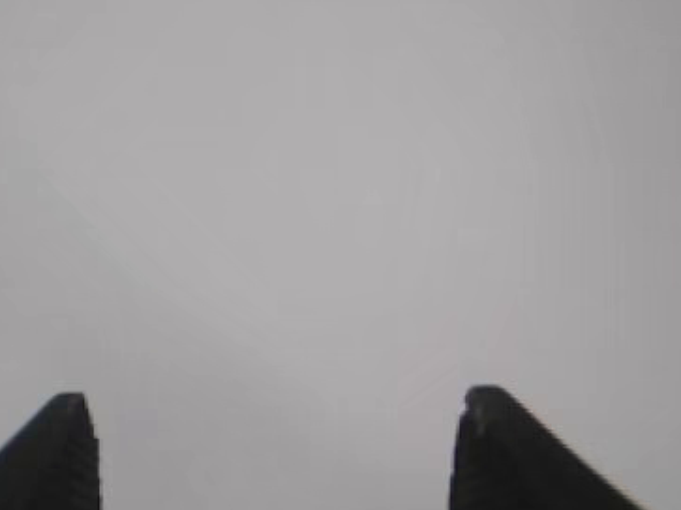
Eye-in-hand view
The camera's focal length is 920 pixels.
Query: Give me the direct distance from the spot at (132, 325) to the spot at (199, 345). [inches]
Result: roughly 1.2 in
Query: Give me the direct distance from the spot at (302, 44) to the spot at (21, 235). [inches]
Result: roughly 5.9 in
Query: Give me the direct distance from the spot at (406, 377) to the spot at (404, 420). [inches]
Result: roughly 0.7 in
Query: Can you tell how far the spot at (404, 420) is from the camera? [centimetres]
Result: roughly 39.3 cm
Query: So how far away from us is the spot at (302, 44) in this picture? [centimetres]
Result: roughly 41.5 cm
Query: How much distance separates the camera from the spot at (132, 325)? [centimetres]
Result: roughly 38.0 cm
